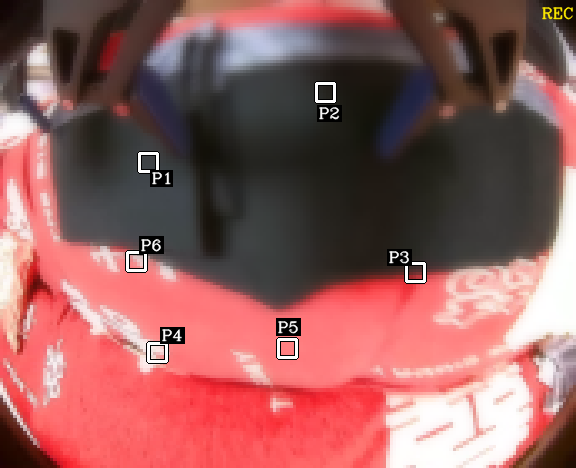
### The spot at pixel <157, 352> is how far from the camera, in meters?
0.308 metres

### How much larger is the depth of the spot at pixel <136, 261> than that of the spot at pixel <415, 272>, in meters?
0.062 metres

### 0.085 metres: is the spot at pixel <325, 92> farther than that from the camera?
yes

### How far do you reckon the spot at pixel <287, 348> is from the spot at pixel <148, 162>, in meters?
0.243 metres

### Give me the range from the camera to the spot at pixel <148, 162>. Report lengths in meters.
0.127 metres

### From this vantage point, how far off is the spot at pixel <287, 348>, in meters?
0.238 metres

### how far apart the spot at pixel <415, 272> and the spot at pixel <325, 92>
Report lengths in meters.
0.140 metres

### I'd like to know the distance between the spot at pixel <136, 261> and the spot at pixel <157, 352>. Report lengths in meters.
0.231 metres

